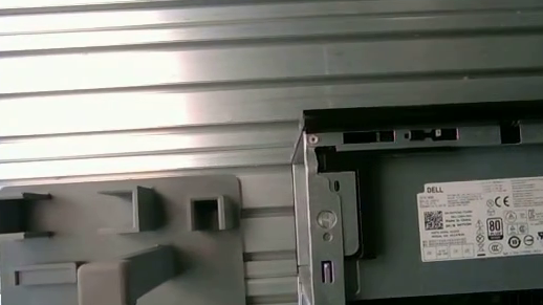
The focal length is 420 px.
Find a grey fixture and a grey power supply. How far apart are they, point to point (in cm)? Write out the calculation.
Grey fixture: at (203, 300), depth ≈ 37.2 cm
Grey power supply: at (464, 237), depth ≈ 22.6 cm
Gap across the image ≈ 18.4 cm
Depth gap = 37.2 - 22.6 = 14.6 cm
Total distance = √(gap across the image² + depth gap²) = √(18.4² + 14.6²) = 23.5 cm
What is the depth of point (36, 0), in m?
0.385
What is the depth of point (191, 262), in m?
0.373
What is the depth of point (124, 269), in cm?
23.6
